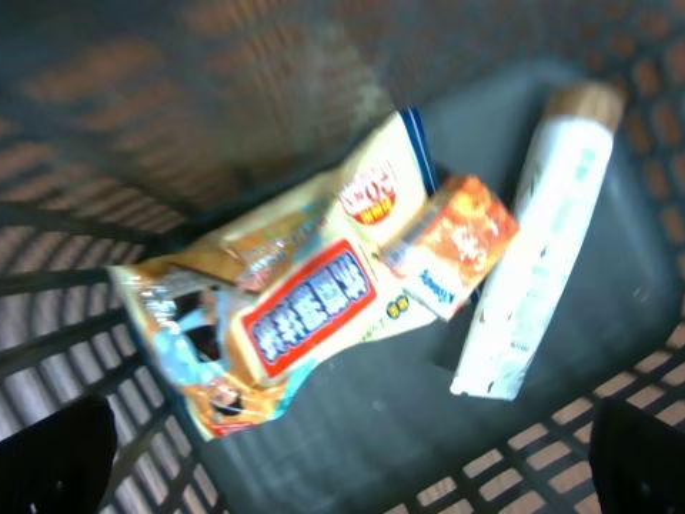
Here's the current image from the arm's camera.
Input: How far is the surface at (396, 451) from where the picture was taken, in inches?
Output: Approx. 12.7 in.
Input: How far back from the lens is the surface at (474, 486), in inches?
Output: Approx. 11.5 in.
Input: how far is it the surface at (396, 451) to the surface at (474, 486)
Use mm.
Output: Approx. 57 mm.
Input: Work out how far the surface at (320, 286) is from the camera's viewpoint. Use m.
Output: Approx. 0.264 m.
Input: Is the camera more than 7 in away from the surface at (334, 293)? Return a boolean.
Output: True
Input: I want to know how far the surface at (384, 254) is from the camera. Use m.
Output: Approx. 0.278 m.
